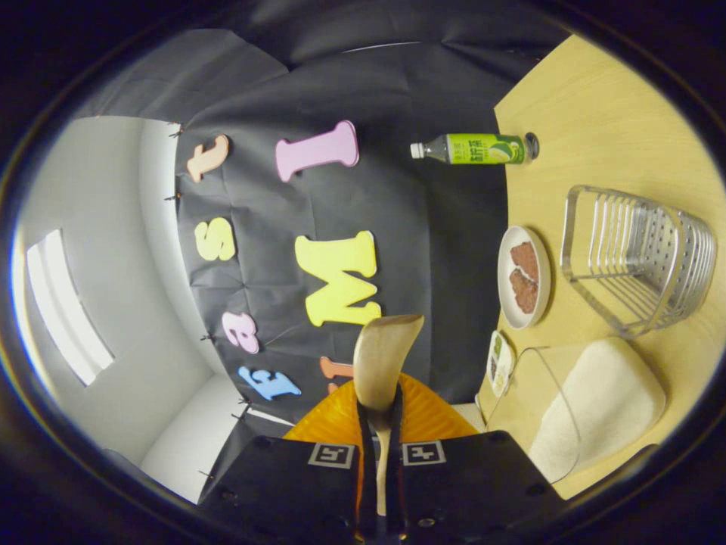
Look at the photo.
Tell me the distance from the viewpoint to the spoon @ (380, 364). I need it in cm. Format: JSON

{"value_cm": 9.8}

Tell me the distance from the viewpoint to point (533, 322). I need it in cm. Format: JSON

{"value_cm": 35.7}

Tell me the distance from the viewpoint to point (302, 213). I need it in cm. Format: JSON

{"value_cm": 75.6}

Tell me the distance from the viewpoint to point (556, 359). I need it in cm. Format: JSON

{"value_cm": 28.0}

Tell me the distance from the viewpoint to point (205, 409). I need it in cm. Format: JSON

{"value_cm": 156.8}

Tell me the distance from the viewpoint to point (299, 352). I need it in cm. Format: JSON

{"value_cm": 92.8}

